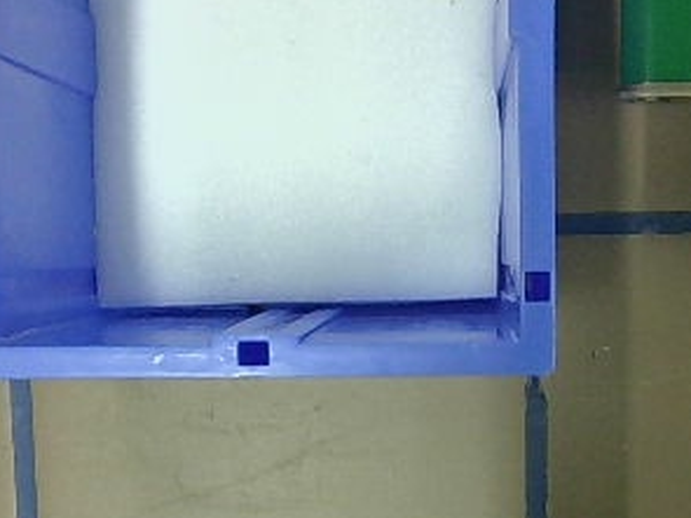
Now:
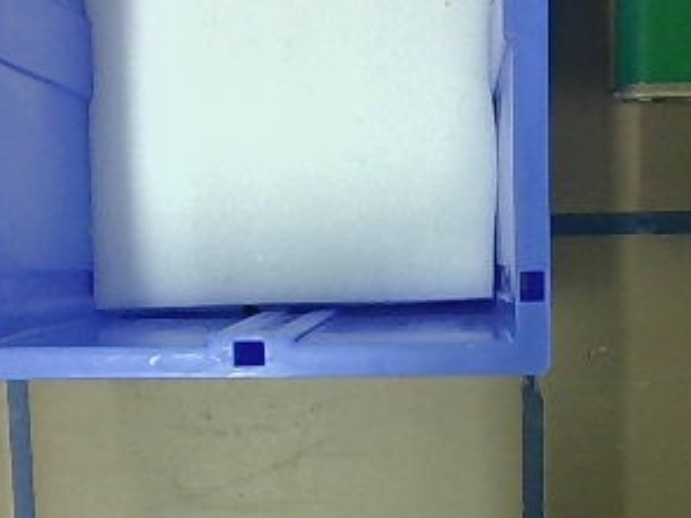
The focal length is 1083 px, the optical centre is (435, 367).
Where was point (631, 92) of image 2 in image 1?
[636, 91]
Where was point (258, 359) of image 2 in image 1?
[262, 359]
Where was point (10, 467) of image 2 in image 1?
[12, 465]
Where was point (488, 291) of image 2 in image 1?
[492, 291]
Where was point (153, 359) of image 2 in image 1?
[156, 359]
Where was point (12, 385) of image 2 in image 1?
[15, 384]
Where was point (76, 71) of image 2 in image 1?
[80, 69]
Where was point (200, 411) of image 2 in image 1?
[203, 410]
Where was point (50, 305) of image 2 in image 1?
[53, 304]
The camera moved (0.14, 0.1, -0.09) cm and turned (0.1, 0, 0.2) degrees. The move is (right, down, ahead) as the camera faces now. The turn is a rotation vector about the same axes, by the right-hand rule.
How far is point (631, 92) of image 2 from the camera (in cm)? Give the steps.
Match in image 1: (636, 91)
Lens distortion: small
With the camera's turn undone = (636, 91) rotated by (-0.1, 0, -0.2) degrees = (635, 92)
Shift in x = 635 − 631 = 4 px, too small to triangulate
Depth by eye ≈ 41.2 cm
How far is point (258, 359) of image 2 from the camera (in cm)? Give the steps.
Match in image 1: (262, 359)
Lens distortion: small
With the camera's turn undone = (262, 359) rotated by (-0.1, 0, -0.2) degrees = (262, 361)
Shift in x = 262 − 258 = 4 px, too small to triangulate
Depth by eye ≈ 35.4 cm
